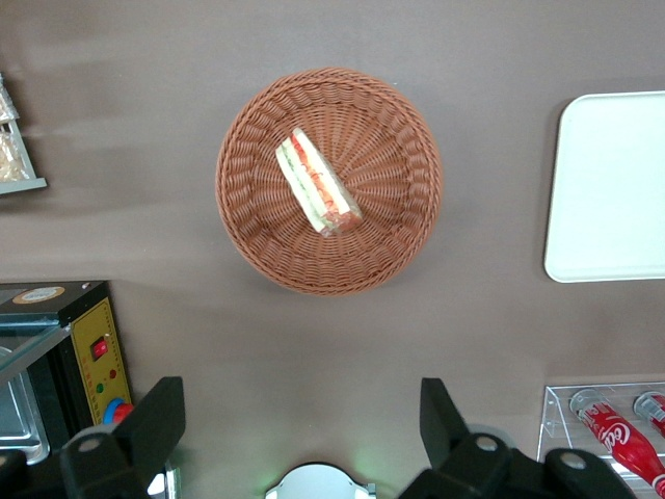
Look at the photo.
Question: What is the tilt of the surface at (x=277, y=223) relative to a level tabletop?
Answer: 1°

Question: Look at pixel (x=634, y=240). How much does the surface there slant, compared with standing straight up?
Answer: 90°

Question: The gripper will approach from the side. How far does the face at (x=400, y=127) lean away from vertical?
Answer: 29°

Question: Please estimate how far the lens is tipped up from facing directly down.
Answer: 16°

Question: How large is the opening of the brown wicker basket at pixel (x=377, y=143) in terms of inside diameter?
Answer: 274 mm

